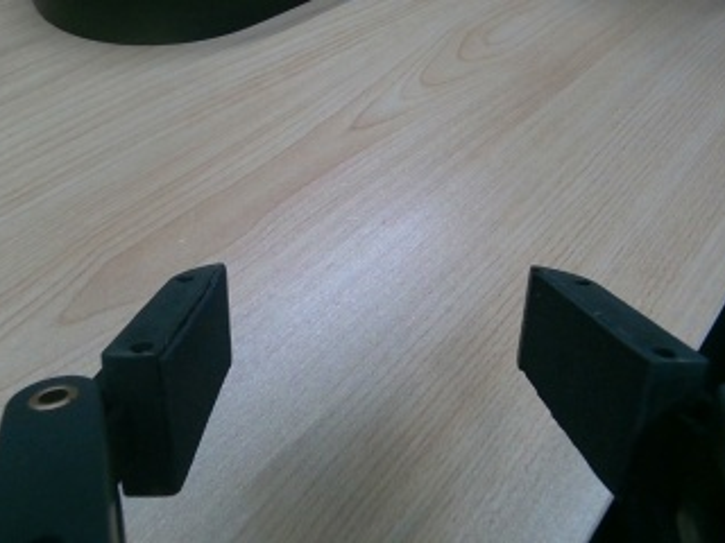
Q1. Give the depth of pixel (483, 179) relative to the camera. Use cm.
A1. About 18.9cm.

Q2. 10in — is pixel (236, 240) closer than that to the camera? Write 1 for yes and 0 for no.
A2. 1

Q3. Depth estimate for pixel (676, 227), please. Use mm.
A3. Around 181mm.

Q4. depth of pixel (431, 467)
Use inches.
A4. Its depth is about 4.9in.

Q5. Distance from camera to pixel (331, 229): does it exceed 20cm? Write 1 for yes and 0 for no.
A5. 0

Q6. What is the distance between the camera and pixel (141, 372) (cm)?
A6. It's 6.6cm away.

